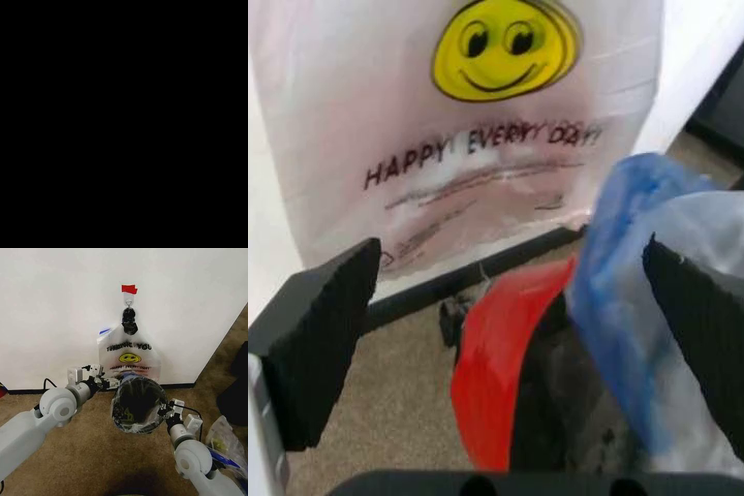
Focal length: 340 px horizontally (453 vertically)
Q: Checking: how far is the yellow smiley at (x=505, y=42) from my camera right now?
A: 9.6 in
Q: The spot at pixel (x=287, y=45) and the spot at pixel (x=624, y=131): which is further from the camera?
A: the spot at pixel (x=624, y=131)
Q: Given the spot at pixel (x=406, y=228) and the spot at pixel (x=563, y=240), return the one closer to the camera.
A: the spot at pixel (x=406, y=228)
Q: depth check: the spot at pixel (x=439, y=424) beyond the spot at pixel (x=373, y=264)?
A: yes
